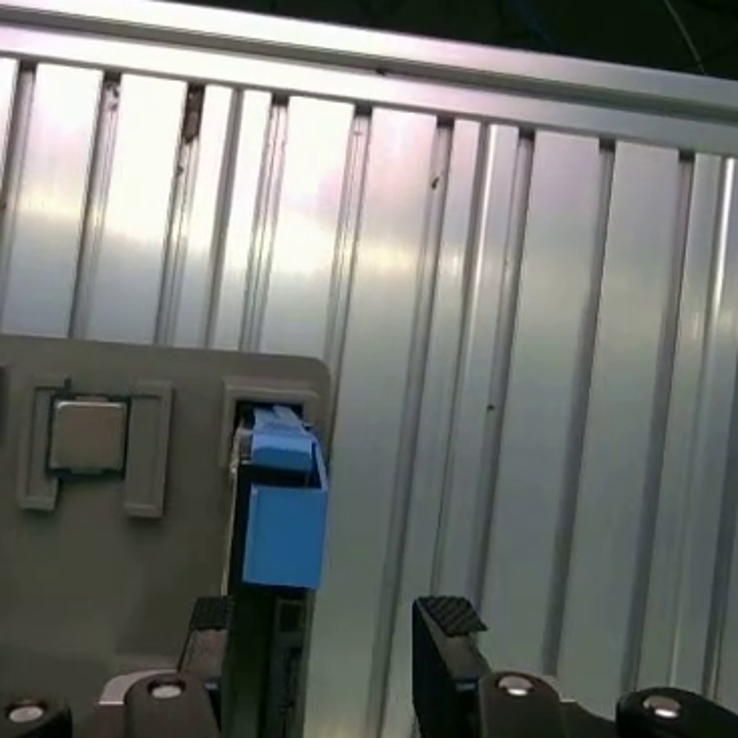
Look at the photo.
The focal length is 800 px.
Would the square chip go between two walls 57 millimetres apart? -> yes
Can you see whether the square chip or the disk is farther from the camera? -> the square chip
